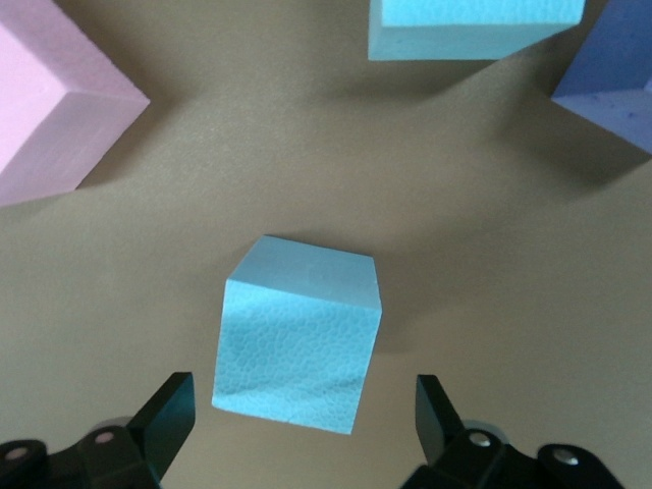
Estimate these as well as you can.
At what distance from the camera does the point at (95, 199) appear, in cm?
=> The depth is 20.1 cm.
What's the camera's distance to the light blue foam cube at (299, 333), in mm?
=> The depth is 151 mm.
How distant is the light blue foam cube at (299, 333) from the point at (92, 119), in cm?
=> Just about 11.9 cm.
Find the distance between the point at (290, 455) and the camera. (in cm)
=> I'd say 24.5 cm.
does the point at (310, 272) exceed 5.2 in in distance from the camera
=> yes
